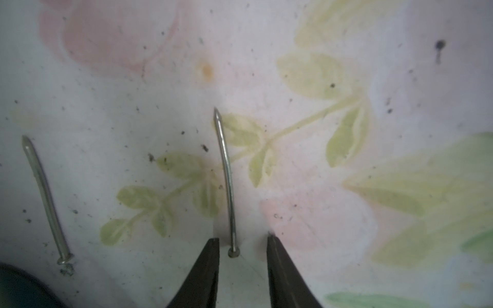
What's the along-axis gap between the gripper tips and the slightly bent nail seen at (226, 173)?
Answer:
The slightly bent nail seen at (226, 173) is 1.1 centimetres ahead.
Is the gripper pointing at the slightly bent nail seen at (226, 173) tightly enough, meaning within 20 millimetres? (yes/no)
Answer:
No.
